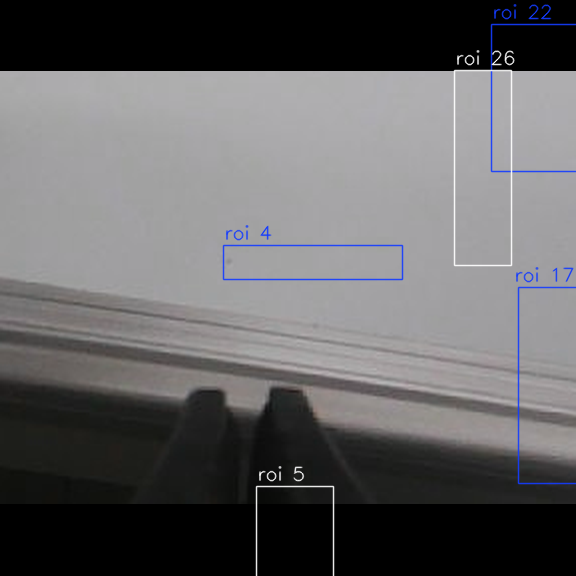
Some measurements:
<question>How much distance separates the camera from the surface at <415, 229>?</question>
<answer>~19.1 cm</answer>
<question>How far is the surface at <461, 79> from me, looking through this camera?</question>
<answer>~19.2 cm</answer>
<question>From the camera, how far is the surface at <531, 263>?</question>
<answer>~19.2 cm</answer>
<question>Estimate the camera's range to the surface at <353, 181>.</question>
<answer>~19.0 cm</answer>
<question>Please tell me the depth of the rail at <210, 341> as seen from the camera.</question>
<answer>~18.5 cm</answer>
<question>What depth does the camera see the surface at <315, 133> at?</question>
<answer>~19.0 cm</answer>
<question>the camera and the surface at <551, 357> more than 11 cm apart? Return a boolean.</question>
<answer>True</answer>
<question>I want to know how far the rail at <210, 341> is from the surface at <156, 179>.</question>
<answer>~3.3 cm</answer>
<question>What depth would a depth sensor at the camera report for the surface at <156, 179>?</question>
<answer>~18.8 cm</answer>
